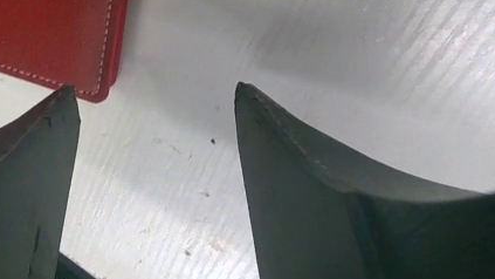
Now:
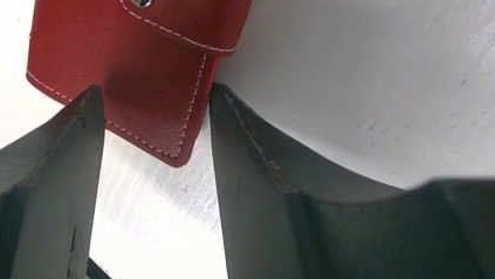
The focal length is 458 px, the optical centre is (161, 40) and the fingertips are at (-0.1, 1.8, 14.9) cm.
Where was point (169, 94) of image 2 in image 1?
[85, 37]
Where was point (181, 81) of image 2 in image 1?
[94, 24]
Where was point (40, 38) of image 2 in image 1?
out of view
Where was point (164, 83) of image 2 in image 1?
[81, 27]
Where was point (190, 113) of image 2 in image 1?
[104, 51]
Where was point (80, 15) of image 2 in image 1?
out of view
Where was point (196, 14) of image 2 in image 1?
out of view
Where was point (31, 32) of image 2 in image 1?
out of view
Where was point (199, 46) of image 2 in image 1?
out of view
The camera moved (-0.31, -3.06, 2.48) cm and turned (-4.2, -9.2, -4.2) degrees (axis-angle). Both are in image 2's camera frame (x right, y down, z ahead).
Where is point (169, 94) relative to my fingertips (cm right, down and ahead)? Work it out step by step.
In image 1: (85, 37)
Lens distortion: small
Corrected for the turn = (85, 37) rotated by (4.2, 9.2, 4.2) degrees = (161, 1)
Disparity in y = 1 - 94 = -93 px
Pixels from centre = 1 - 40 = -39 px
Depth = (focal length · move down - pixels from centre · move ahead) / disparity = (458 · (-3.06) - (-39) · 2.48) / (-93) = (-1401.48 - (-96.72)) / (-93) = -1304.76 / (-93) = 14.0 cm
Right of the camera = (x - centre x) · depth / focal length = (169 - 161) · 14.0 / 458 = 0.2 cm
Down from the camera = (y - centre y) · depth / focal length = (94 - 40) · 14.0 / 458 = 1.7 cm
From the fingertips = (right, down, depth) - fingertips = (0.2, 1.7, 14.0) - (-0.1, 1.8, 14.9) = (0.3, -0.1, -0.9) cm
Between the fingers? yes
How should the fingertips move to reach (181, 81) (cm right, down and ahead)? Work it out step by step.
In image 1: (94, 24)
Lens distortion: small
Corrected for the turn = (94, 24) rotated by (4.2, 9.2, 4.2) degrees = (170, -12)
Disparity in y = -12 - 81 = -93 px
Pixels from centre = -12 - 40 = -52 px
Depth = (focal length · move down - pixels from centre · move ahead) / disparity = (458 · (-3.06) - (-52) · 2.48) / (-93) = (-1401.48 - (-128.96)) / (-93) = -1272.52 / (-93) = 13.7 cm
Right of the camera = (x - centre x) · depth / focal length = (181 - 161) · 13.7 / 458 = 0.6 cm
Down from the camera = (y - centre y) · depth / focal length = (81 - 40) · 13.7 / 458 = 1.2 cm
From the fingertips = (right, down, depth) - fingertips = (0.6, 1.2, 13.7) - (-0.1, 1.8, 14.9) = (0.7, -0.6, -1.2) cm
Between the fingers? maybe
